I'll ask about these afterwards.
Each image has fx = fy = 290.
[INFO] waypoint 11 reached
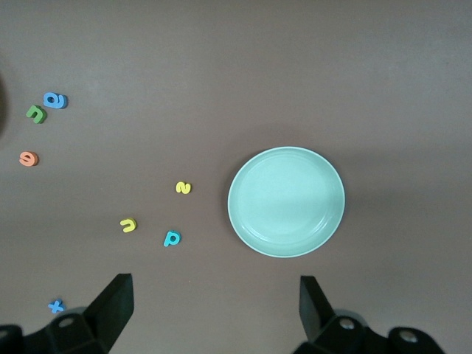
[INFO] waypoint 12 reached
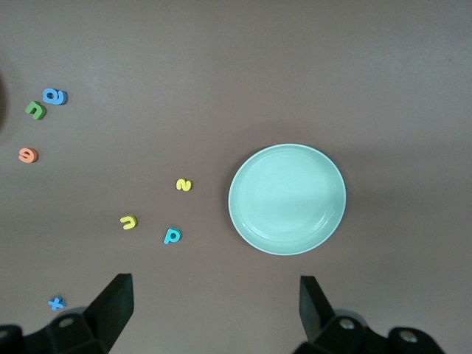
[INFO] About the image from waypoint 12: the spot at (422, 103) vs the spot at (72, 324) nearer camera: the spot at (72, 324)
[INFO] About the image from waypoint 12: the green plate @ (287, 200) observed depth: 50.3 centimetres
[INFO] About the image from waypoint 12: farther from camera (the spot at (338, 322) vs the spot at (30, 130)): the spot at (30, 130)
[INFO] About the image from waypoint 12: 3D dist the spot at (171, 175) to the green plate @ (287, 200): 20.7 centimetres
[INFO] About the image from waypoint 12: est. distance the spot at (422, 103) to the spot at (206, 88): 35.6 centimetres
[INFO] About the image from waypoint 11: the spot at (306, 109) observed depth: 47.2 centimetres
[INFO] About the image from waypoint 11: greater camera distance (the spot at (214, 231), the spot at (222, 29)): the spot at (214, 231)
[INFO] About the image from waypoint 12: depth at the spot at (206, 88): 46.4 centimetres
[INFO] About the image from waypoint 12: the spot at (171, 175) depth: 49.9 centimetres
